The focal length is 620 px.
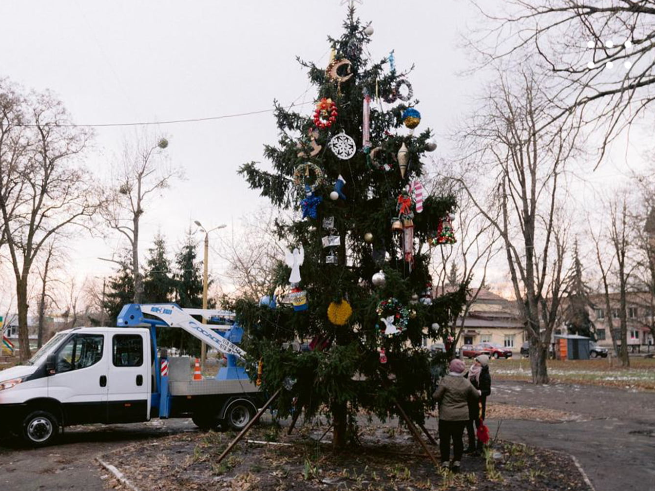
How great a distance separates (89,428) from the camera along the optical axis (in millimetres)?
13682

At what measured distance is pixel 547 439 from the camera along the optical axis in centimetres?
1325

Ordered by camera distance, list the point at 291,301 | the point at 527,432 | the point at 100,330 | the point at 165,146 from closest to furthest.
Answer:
the point at 291,301
the point at 100,330
the point at 527,432
the point at 165,146

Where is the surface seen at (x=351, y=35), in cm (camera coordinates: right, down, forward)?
(41, -365, 1087)

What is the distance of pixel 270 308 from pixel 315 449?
2.37 metres

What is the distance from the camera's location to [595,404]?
68.7ft

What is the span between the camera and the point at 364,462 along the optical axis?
944 cm

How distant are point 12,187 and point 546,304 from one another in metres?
28.3

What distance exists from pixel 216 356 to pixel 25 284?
1859cm

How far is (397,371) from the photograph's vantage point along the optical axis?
31.6 ft

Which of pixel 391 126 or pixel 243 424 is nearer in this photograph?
pixel 391 126

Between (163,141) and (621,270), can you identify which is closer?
(163,141)

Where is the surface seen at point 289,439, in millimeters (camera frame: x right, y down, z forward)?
(-688, 3506, 11229)

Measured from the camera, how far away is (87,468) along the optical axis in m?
9.23

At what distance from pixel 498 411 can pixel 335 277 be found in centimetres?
1050

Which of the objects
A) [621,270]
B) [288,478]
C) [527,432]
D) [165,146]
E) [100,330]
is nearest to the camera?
[288,478]

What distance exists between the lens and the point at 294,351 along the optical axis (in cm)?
945

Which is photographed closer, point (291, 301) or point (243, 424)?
point (291, 301)

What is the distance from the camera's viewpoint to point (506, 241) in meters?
28.2

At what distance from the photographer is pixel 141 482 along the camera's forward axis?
824 cm

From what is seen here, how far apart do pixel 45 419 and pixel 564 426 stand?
1185cm

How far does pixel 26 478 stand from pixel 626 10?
1136cm

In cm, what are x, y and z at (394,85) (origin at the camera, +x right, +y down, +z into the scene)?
(113, -273, 1074)
